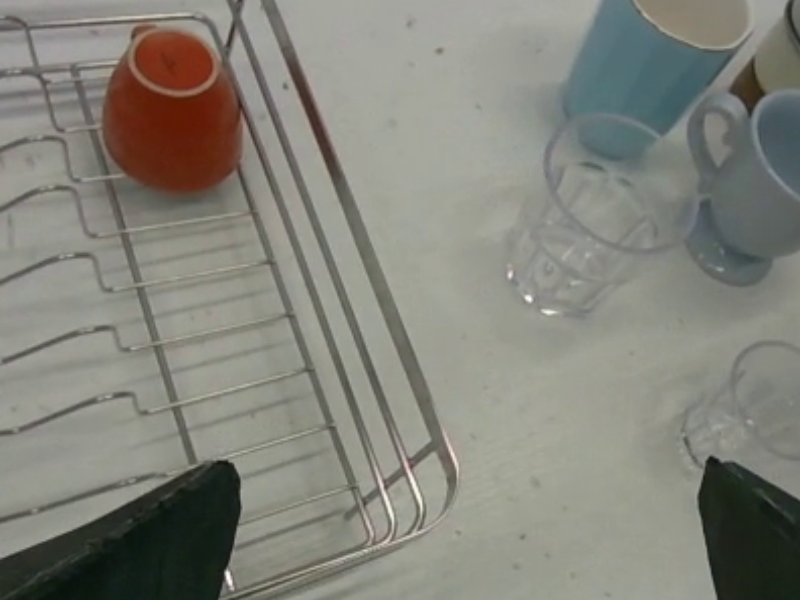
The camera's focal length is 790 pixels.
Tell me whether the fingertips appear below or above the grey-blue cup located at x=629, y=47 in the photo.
Below.
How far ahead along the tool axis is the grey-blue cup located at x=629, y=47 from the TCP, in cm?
34.0 centimeters.
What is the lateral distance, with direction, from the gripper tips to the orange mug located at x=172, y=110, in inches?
5.3 inches to the left.
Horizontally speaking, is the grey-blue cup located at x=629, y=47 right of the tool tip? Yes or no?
Yes.
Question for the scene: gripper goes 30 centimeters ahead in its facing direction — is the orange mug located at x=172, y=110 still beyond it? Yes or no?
No.
